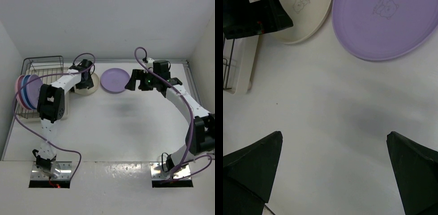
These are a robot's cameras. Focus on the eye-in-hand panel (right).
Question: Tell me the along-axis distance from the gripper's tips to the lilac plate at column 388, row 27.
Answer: around 22.8 cm

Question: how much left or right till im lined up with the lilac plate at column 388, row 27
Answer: right: 9.4 cm

